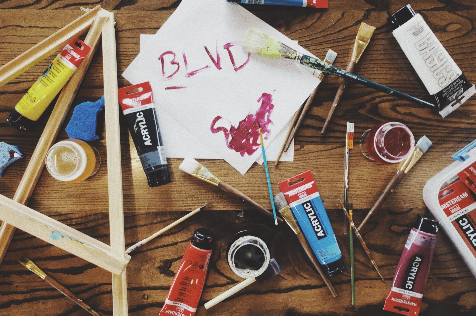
Operator: How far does the camera sit from the blue paint tube at (314, 221) (m)?
Robot: Approximately 0.501 meters
Operator: Longest dimension, the blue paint tube at (314, 221) vs the flat bristle brush at (289, 53): which is greater?
Robot: The flat bristle brush
Operator: how wide would u say the blue paint tube at (314, 221) is
Measure in m.
Robot: Approximately 0.045 meters
Operator: If you stretched a string from the glass of red liquid at (387, 143) straight to the yellow acrylic paint tube at (48, 85), how long would it be (m)?
Robot: Approximately 0.508 meters
